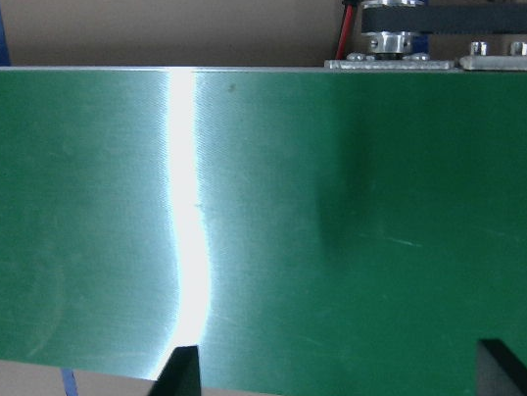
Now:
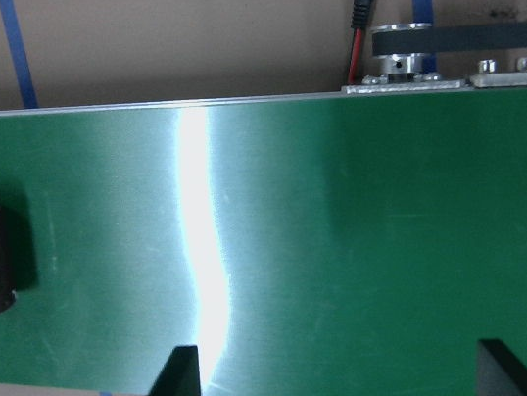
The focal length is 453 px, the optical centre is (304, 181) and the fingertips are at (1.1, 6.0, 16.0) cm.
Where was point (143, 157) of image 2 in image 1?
[133, 125]
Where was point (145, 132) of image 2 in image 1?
[135, 98]
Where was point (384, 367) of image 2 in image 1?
[373, 365]
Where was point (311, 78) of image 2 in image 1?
[298, 54]
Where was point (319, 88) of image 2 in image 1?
[305, 63]
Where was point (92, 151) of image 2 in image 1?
[79, 116]
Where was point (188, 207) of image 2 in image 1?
[176, 185]
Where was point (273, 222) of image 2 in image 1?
[260, 209]
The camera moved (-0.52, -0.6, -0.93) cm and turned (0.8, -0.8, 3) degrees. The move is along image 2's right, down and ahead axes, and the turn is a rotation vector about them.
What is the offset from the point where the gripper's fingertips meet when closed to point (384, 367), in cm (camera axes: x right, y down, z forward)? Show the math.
In image 1: (373, 365)
Lens distortion: small
With the camera's turn undone = (373, 365) rotated by (-0.8, 0.8, -3) degrees = (390, 369)
Parallax in x = 390 - 384 = 6 px, too small to triangulate
Estimated depth ≈ 21.1 cm
Right of the camera = (x - centre x) × depth / focal length = (384 - 304) × 21.1 / 453 = 3.7 cm
Down from the camera = (y - centre y) × depth / focal length = (367 - 181) × 21.1 / 453 = 8.7 cm
Offset = (right, down, depth) - fingertips = (3.7, 8.7, 21.1) - (1.1, 6.0, 16.0) = (2.6, 2.7, 5.1) cm
Is that point where the fingertips would close? no
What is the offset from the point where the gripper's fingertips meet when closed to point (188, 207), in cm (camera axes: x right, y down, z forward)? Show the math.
In image 1: (176, 185)
Lens distortion: small
With the camera's turn undone = (176, 185) rotated by (-0.8, 0.8, -3) degrees = (183, 198)
Parallax in y = 198 - 207 = -9 px, too small to triangulate
Estimated depth ≈ 21.0 cm
Right of the camera = (x - centre x) × depth / focal length = (188 - 304) × 21.0 / 453 = -5.4 cm
Down from the camera = (y - centre y) × depth / focal length = (207 - 181) × 21.0 / 453 = 1.2 cm
Offset = (right, down, depth) - fingertips = (-5.4, 1.2, 21.0) - (1.1, 6.0, 16.0) = (-6.5, -4.8, 5.0) cm
Is that point where the fingertips would close? no
